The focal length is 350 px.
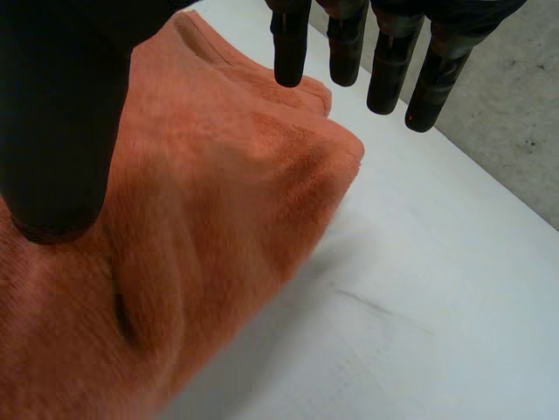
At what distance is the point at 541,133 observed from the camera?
549mm

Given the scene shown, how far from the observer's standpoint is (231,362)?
0.165 metres

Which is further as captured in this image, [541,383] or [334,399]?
[541,383]

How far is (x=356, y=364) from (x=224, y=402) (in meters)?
0.082

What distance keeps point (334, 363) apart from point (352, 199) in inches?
6.46

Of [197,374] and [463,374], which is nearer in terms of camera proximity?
[197,374]

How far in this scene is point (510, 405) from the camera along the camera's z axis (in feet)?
0.748

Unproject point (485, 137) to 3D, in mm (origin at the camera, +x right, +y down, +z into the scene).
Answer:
(369, -122, 604)

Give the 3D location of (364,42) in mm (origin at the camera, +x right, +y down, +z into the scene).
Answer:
(184, -343, 713)

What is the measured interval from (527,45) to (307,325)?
1.975 ft

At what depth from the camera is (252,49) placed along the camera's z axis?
48.5 centimetres

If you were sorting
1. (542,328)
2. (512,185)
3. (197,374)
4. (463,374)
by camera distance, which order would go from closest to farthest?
(197,374) → (463,374) → (542,328) → (512,185)

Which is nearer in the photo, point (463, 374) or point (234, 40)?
point (463, 374)

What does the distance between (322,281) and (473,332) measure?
13.6 cm

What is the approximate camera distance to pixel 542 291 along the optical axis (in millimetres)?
371

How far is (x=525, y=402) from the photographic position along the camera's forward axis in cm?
23.7

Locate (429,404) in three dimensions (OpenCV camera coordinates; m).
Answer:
(0.089, 0.115, 0.199)

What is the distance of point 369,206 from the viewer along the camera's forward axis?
1.068ft

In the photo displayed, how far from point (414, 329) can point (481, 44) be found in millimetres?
558

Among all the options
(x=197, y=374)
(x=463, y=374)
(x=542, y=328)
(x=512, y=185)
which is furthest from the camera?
(x=512, y=185)

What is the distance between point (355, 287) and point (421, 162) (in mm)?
302

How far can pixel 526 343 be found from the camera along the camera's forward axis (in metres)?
0.286

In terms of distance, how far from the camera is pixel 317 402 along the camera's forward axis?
0.170 meters
